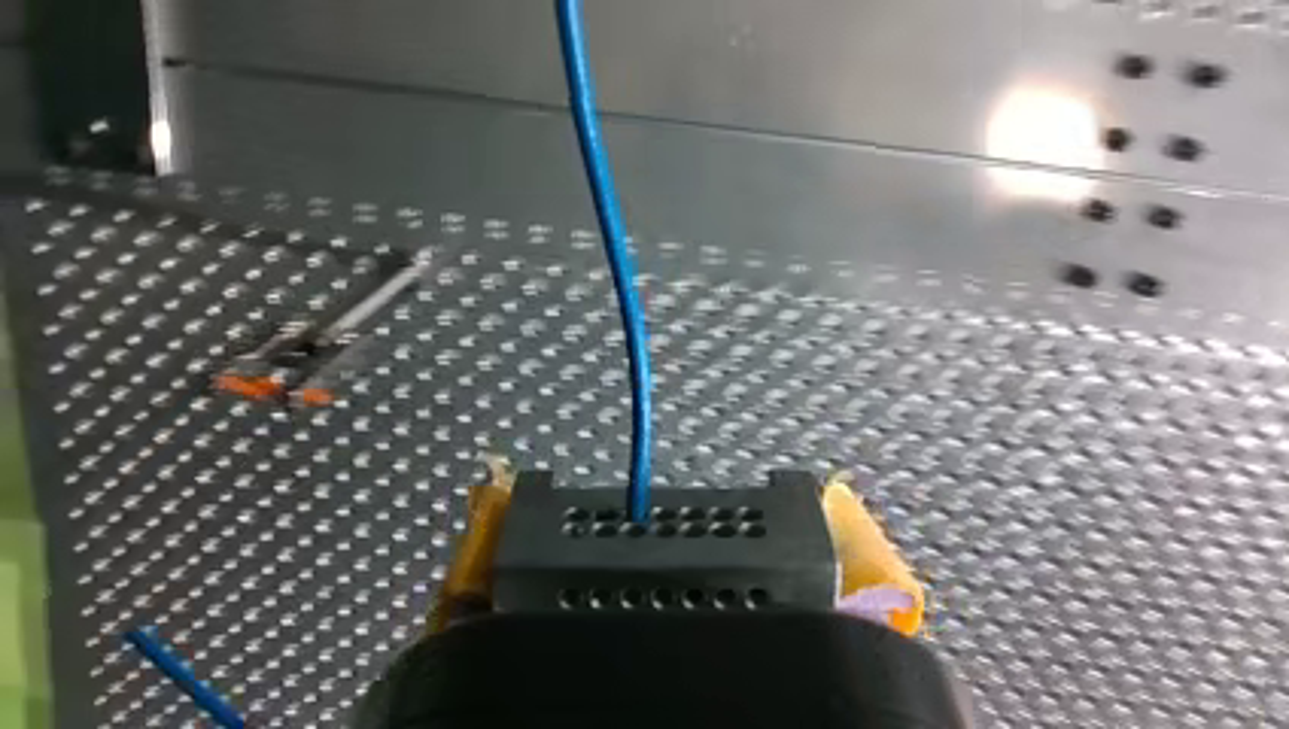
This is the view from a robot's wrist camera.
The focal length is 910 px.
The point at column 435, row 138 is 0.0 centimeters above the table.
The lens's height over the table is 41.6 centimeters.
